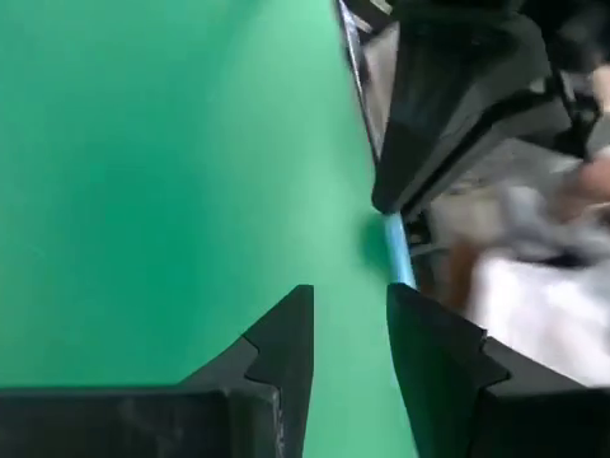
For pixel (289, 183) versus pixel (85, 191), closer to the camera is pixel (85, 191).
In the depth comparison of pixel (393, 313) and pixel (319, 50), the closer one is pixel (393, 313).
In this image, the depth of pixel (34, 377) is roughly one hundred fifty-three millimetres.
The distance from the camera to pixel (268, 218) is two hundred sixty-five millimetres.
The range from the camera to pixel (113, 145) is two hundred nine millimetres.
